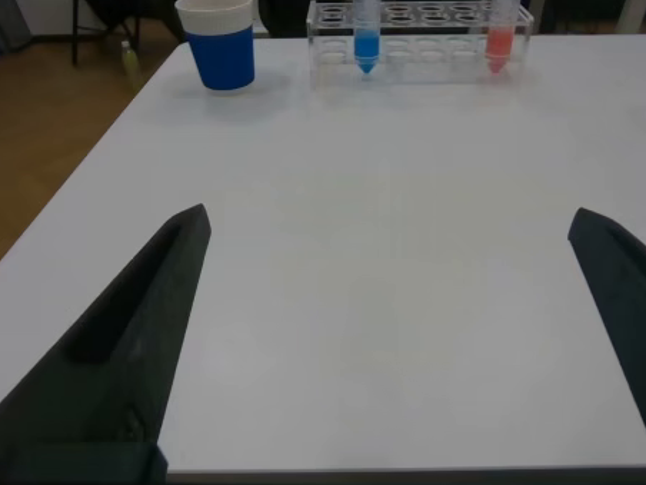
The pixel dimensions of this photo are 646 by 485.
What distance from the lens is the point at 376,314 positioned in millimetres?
280

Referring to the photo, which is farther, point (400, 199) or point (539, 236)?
point (400, 199)

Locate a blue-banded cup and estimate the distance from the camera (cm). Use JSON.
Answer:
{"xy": [220, 39], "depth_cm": 46.7}

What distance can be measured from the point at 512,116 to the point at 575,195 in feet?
0.434

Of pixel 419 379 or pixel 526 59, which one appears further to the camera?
pixel 526 59

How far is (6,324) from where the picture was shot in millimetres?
293

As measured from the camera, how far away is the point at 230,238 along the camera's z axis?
33.9cm

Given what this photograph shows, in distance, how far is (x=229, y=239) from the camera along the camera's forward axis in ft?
1.109

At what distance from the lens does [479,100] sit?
48.0 cm

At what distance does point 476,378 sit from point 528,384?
0.027 meters

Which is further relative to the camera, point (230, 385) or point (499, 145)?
point (499, 145)

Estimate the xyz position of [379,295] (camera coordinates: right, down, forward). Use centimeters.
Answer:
(3.6, 3.3, 29.1)

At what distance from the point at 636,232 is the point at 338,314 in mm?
228

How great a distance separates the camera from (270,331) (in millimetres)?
276

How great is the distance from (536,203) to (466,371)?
0.550ft

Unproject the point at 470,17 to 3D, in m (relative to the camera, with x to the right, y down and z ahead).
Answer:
(0.163, -0.247, 0.495)

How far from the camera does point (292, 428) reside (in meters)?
0.231

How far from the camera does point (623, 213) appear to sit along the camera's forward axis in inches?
13.16
